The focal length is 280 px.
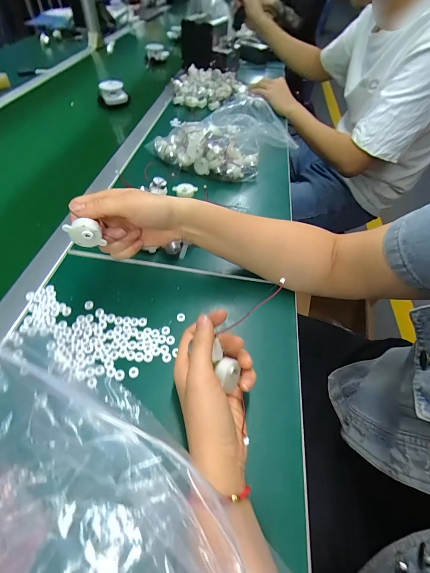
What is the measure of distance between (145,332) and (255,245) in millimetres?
181

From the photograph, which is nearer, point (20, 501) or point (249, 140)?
point (20, 501)

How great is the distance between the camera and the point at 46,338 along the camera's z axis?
33.4 centimetres

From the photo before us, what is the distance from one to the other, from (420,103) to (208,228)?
0.587 meters

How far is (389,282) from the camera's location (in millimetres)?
347

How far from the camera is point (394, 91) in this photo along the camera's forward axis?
1.968ft

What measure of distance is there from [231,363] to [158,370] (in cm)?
9.6

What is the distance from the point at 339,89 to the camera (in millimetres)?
1013

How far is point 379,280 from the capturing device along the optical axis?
352 millimetres

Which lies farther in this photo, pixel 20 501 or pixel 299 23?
pixel 299 23

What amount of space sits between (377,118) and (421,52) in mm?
123

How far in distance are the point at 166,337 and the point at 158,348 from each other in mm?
17

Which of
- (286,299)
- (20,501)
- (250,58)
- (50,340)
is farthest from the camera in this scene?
(250,58)

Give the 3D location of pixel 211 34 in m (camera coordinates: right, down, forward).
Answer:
(-0.012, -0.800, 0.865)

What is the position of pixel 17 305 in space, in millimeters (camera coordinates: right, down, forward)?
(-273, 26, 382)

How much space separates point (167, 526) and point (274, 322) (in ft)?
0.784

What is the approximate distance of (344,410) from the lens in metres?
0.465

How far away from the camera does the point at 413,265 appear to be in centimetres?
28.7

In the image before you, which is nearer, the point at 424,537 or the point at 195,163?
the point at 424,537

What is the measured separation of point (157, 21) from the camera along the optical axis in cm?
193.2

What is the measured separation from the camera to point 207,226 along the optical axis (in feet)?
1.145

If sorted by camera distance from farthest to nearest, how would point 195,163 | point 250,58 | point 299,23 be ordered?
point 299,23, point 250,58, point 195,163

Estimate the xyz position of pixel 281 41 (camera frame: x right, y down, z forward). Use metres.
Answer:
(0.230, -0.847, 0.951)
